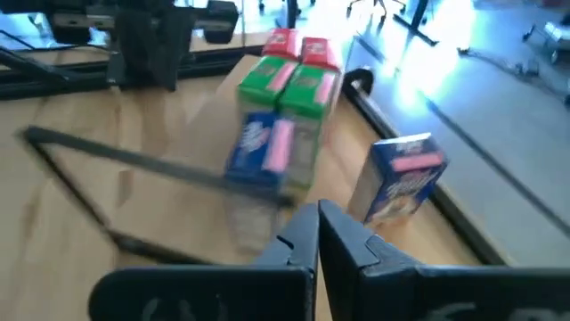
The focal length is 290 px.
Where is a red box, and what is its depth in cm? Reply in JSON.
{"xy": [281, 45], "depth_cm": 33.8}
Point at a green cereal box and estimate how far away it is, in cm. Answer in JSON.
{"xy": [262, 86], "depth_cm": 28.1}
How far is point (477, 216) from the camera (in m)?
1.48
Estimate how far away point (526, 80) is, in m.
2.47
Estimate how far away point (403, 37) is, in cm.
292.2
